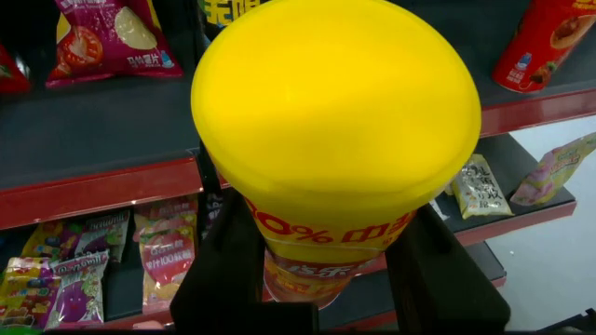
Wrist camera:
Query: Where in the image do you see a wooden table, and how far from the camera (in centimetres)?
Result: Not in this picture
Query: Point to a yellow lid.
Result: (336, 121)
